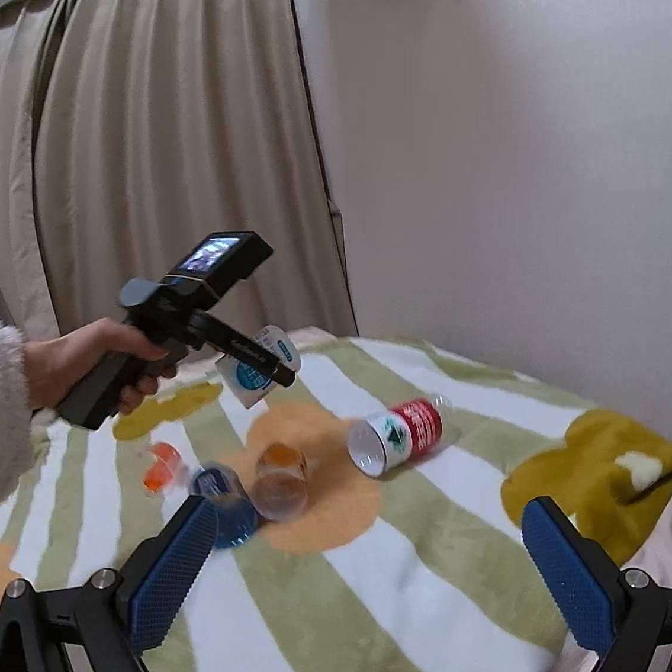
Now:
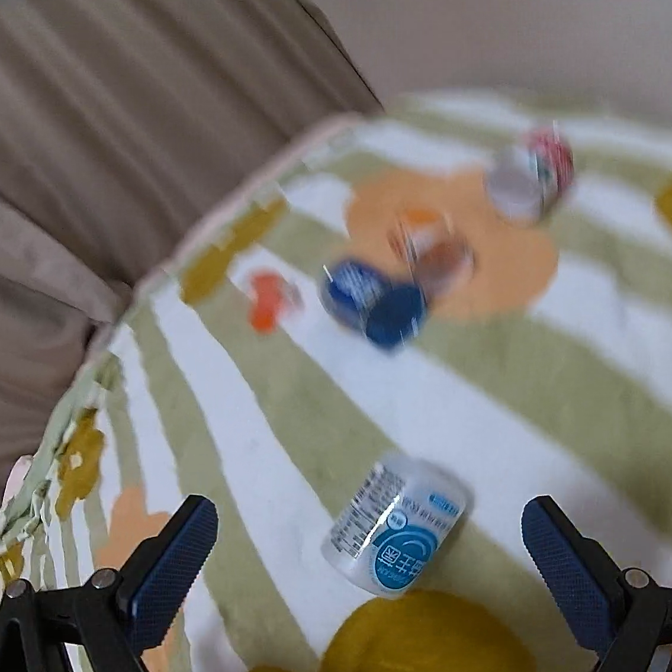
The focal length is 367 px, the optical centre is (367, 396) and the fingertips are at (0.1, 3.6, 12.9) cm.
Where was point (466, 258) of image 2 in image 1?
[304, 496]
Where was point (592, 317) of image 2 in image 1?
[371, 575]
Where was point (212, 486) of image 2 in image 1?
[58, 579]
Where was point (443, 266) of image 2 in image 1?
[281, 497]
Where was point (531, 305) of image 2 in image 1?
[329, 551]
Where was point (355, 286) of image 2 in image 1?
[207, 490]
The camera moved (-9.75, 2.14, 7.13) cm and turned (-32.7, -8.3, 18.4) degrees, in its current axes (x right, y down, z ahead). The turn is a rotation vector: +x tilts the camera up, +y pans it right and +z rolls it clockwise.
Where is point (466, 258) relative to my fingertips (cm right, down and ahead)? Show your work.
In image 1: (304, 496)
Lens distortion: too large to triangulate
Estimated depth ~ 29.6 cm
Right of the camera ~ 8.7 cm
Down from the camera ~ -12.1 cm
From the fingertips = (right, down, depth) - fingertips = (8.7, -12.1, 29.6) - (0.1, 3.6, 12.9) = (8.6, -15.7, 16.7) cm
Would the fingertips close on that exact spot? no
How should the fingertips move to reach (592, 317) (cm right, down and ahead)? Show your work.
In image 1: (371, 575)
Lens distortion: too large to triangulate
Estimated depth ~ 22.1 cm
Right of the camera ~ 16.1 cm
Down from the camera ~ -5.7 cm
From the fingertips = (right, down, depth) - fingertips = (16.1, -5.7, 22.1) - (0.1, 3.6, 12.9) = (16.0, -9.3, 9.2) cm
Would the fingertips close on that exact spot? no
